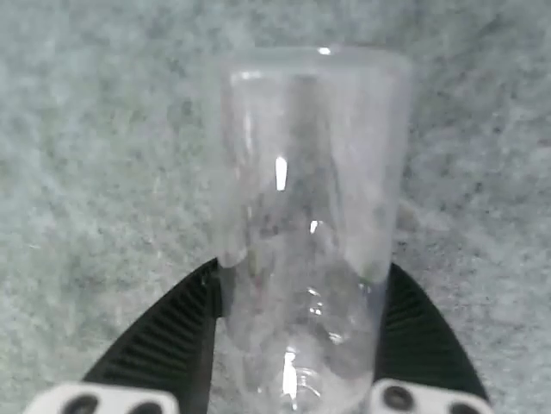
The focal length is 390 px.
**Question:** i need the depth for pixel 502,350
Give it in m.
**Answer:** That's 0.139 m.

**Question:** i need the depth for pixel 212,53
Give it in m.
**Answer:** That's 0.109 m.

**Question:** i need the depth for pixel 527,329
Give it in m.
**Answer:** That's 0.136 m.

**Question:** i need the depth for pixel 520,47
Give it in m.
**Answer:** That's 0.106 m.

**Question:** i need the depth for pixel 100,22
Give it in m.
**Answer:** That's 0.107 m.

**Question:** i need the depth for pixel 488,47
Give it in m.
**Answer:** That's 0.106 m.

